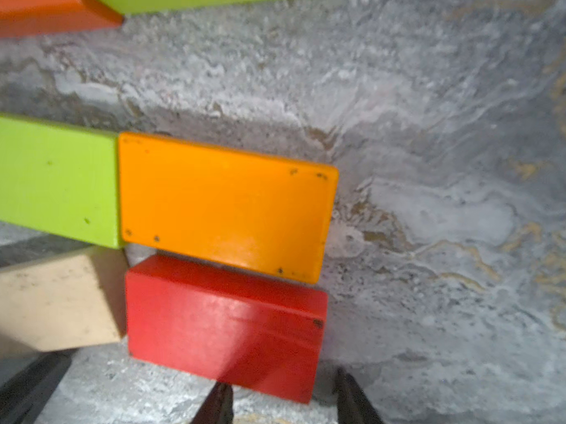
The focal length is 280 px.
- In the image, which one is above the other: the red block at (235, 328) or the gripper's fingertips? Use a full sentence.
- In the image, the red block at (235, 328) is above the gripper's fingertips.
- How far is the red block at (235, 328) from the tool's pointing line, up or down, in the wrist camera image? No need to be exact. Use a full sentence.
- The gripper's vertical error to the red block at (235, 328), expressed in its own frame, is 1 inch up.
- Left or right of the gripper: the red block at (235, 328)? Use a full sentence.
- Measured against the claw, the red block at (235, 328) lies left.
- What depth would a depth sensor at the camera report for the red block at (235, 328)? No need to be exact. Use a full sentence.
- The red block at (235, 328) has a depth from the camera of 3 inches.
